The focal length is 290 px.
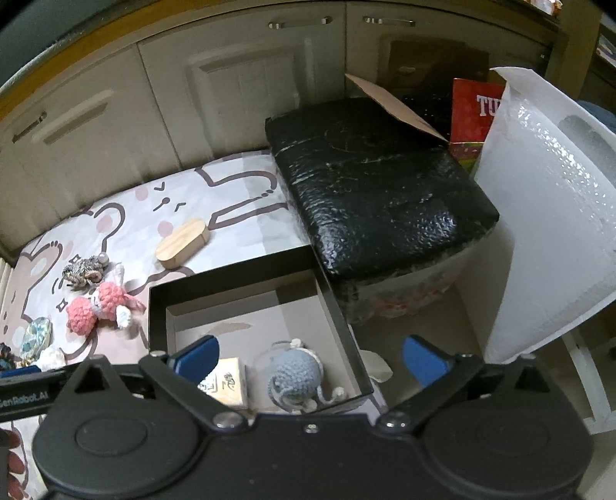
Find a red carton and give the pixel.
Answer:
(476, 112)

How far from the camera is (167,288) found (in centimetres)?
29.6

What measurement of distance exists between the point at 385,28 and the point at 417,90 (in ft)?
0.53

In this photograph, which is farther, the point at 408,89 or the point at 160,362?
the point at 408,89

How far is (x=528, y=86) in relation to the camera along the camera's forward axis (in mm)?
235

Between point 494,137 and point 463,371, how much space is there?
1.404 ft

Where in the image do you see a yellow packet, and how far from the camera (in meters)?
(227, 379), 0.267 meters

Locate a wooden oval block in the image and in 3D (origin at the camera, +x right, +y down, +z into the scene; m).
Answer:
(183, 242), at (-0.191, -0.036, 0.387)

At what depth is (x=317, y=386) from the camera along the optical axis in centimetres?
25.3

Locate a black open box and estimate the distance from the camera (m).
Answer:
(157,308), 0.292 m

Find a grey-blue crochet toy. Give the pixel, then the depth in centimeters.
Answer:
(295,371), 24.8 centimeters

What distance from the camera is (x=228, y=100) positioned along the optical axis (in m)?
0.43

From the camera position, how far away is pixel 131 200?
0.48 m

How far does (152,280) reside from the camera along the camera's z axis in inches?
14.79

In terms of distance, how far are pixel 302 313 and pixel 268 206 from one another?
0.643 feet

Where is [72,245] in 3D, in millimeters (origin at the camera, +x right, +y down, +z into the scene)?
(-496, -46, 434)

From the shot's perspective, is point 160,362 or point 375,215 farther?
point 375,215

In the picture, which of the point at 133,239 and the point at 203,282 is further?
the point at 133,239

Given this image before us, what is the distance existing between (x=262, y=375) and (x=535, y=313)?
378 mm

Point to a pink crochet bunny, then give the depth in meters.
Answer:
[96, 304], 0.306 meters

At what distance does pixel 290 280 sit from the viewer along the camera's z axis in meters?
0.36

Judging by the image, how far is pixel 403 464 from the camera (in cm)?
4.3

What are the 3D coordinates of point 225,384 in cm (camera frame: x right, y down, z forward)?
(-8.9, 11.8, 26.4)
